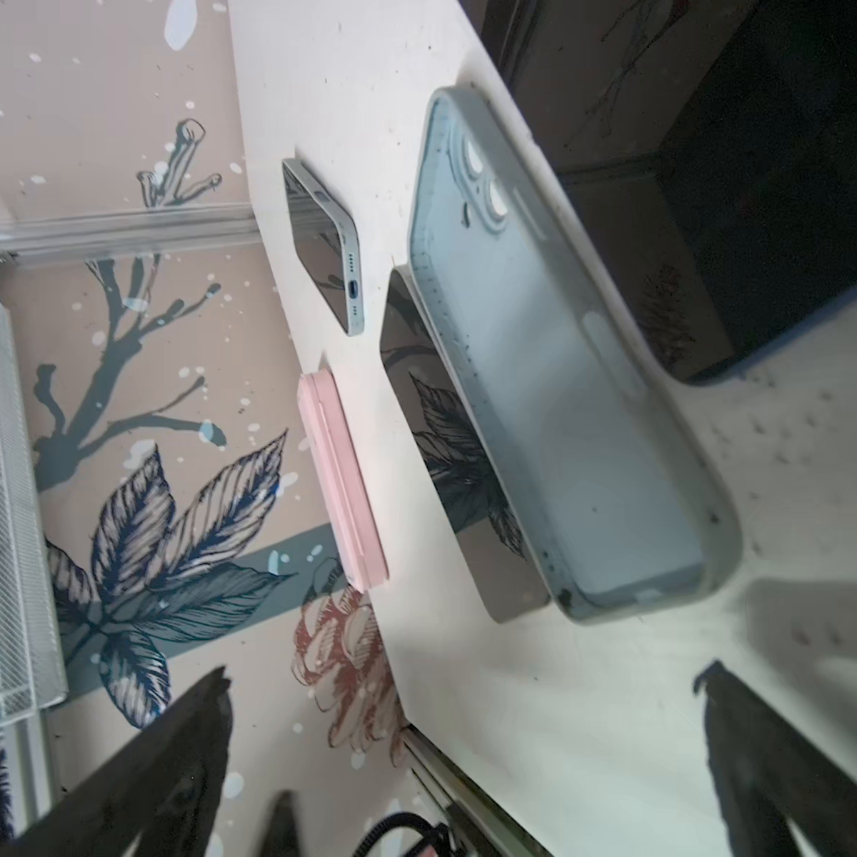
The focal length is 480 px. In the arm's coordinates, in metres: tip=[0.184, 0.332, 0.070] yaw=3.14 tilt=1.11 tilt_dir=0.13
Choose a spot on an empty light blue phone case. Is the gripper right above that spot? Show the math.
Empty light blue phone case: pixel (558, 392)
Going straight down, the gripper lands at: (690, 583)
Gap right in the image ≈ -0.056 m
Gap up in the image ≈ 0.022 m
Image right, in the arm's axes = (cos(yaw), sin(yaw)) = (cos(3.14), sin(3.14)) = (-1.000, 0.002)
Image up, in the arm's axes = (-sin(yaw), cos(yaw)) = (-0.002, -1.000)
Move = gap right × image right + gap up × image up = -0.056 × (-1.000, 0.002) + 0.022 × (-0.002, -1.000) = (0.056, -0.022) m
New position = tip + move = (0.184, 0.332) + (0.056, -0.022) = (0.240, 0.310) m
Length of the move = √(0.056² + (-0.022)²) = 0.060 m
Lined up (within 0.02 m)? 0.060 ≥ 0.02, so no
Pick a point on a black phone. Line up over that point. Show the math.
Black phone: pixel (454, 459)
Going straight down, the gripper lands at: (690, 583)
Gap right in the image ≈ -0.110 m
Gap up in the image ≈ -0.035 m, after correcting for the viewing angle (in raw pixels, the point is above the landing spot)
Image right, in the arm's axes = (cos(yaw), sin(yaw)) = (cos(3.14), sin(3.14)) = (-1.000, 0.002)
Image up, in the arm's axes = (-sin(yaw), cos(yaw)) = (-0.002, -1.000)
Move = gap right × image right + gap up × image up = -0.110 × (-1.000, 0.002) + (-0.035) × (-0.002, -1.000) = (0.110, 0.035) m
New position = tip + move = (0.184, 0.332) + (0.110, 0.035) = (0.294, 0.367) m
Length of the move = √(0.110² + 0.035²) = 0.115 m
Lined up to begin with (within 0.02 m)? 0.115 ≥ 0.02, so no
